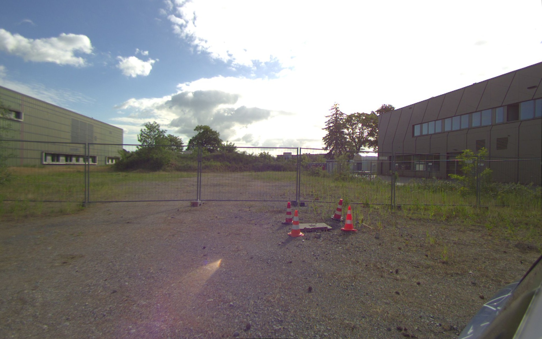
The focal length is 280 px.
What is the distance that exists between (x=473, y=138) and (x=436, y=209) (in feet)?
84.9

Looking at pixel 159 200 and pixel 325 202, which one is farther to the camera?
pixel 325 202

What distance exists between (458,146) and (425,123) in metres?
6.69

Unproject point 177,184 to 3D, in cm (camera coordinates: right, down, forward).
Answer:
(-572, 113, 1775)

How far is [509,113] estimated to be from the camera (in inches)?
1026

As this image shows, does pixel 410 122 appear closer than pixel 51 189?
No

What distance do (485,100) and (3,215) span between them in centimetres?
3649

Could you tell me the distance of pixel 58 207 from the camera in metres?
8.43

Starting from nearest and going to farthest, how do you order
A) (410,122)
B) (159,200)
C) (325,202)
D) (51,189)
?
(159,200) → (325,202) → (51,189) → (410,122)

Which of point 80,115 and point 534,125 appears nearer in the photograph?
point 534,125

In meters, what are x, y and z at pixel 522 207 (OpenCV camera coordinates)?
(8.71, 1.36, 9.58)

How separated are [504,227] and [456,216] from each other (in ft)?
4.17

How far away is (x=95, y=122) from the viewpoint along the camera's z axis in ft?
197

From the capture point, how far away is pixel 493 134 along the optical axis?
90.1ft

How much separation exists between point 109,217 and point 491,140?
3343 centimetres

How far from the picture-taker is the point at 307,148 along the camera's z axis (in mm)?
9955

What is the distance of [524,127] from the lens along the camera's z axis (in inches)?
965

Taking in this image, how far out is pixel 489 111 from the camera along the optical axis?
98.8 ft

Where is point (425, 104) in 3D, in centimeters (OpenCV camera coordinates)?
(2071, -770, 3663)

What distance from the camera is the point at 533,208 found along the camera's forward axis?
33.2ft

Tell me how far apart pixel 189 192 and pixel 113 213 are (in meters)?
5.77

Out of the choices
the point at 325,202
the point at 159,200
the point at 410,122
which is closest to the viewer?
the point at 159,200

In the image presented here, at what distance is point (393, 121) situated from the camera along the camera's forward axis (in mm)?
43616
